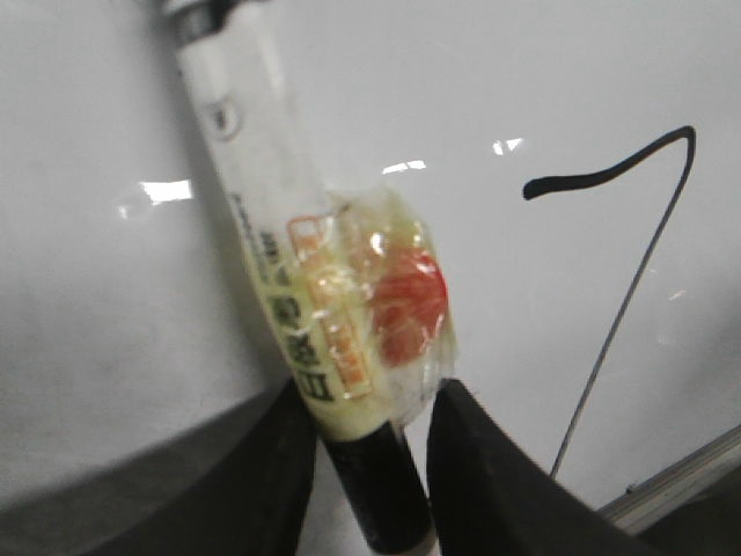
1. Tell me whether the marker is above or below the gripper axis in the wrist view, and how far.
Around 0.03 metres up, I think.
